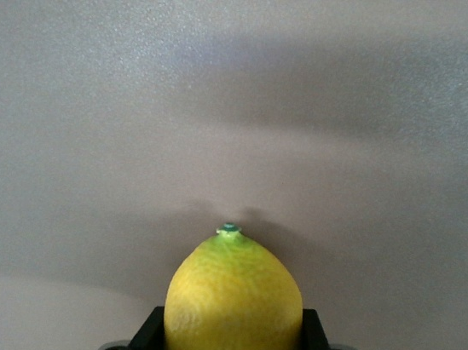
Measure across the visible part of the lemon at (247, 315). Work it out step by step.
True span ≈ 5.4 cm
Endpoints: (164, 315), (301, 315)
Span in the image = 301 - 164 = 137 px
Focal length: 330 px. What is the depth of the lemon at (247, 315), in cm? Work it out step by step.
Depth = focal length * true span / span in the image = 330 * 5.4 / 137 = 13.0 cm
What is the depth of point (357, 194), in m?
0.151
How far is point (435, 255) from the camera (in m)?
0.161
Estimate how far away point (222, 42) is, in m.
0.129
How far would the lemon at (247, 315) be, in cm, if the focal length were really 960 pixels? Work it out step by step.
Depth = focal length * true span / span in the image = 960 * 5.4 / 137 = 37.8 cm
